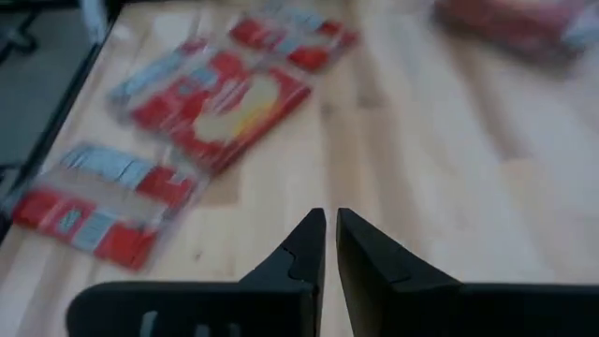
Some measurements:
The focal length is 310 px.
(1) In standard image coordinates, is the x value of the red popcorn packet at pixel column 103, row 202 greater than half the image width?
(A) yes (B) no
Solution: (B)
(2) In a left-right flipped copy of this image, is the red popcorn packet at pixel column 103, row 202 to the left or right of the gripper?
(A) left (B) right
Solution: (B)
